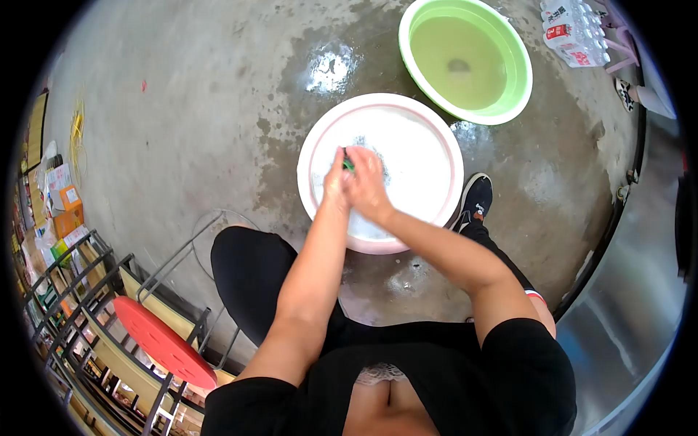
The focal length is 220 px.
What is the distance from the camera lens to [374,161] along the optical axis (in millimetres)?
392

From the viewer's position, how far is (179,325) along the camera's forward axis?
69.9 centimetres

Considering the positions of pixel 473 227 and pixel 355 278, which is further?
pixel 355 278

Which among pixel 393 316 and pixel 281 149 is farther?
pixel 393 316

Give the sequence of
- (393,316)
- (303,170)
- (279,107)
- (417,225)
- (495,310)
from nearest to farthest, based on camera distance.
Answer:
(495,310) < (417,225) < (303,170) < (279,107) < (393,316)

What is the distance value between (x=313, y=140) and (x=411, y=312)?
713 millimetres

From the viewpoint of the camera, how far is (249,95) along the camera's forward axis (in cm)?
48.1

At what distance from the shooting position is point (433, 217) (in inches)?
19.14

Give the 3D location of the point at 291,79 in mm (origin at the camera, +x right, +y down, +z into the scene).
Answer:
(-159, -381, 473)

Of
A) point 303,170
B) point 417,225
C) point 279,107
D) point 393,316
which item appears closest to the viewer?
point 417,225

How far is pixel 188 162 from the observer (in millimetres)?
562

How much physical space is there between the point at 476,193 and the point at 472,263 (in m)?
0.316

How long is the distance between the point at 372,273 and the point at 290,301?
1.377ft

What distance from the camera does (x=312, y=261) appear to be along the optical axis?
0.357 meters

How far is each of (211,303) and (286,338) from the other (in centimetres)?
81.0

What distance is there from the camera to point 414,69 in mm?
355

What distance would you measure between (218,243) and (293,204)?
275mm

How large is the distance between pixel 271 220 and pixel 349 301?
1.256 feet

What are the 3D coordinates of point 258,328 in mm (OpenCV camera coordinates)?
(-200, 218, 407)

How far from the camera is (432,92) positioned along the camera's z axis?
1.213ft

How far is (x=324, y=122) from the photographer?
400 mm

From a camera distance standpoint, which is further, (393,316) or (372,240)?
(393,316)

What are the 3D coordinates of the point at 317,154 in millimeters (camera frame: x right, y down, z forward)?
(-79, -158, 473)
